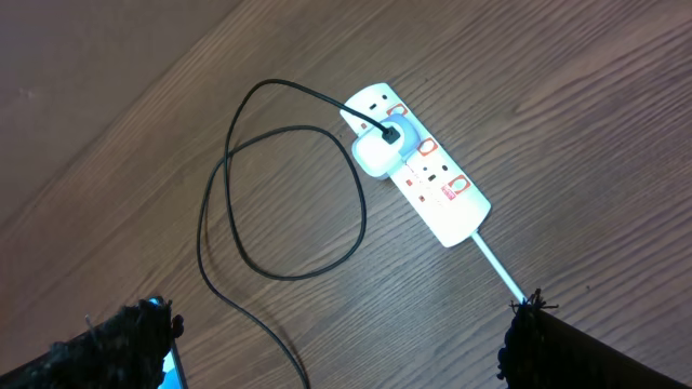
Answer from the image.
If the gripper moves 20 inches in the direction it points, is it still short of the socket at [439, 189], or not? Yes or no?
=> no
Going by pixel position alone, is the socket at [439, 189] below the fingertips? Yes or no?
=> no
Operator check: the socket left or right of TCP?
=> right
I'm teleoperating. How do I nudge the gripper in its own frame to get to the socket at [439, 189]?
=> right 4.0 inches, then down 3.2 inches, then forward 10.7 inches
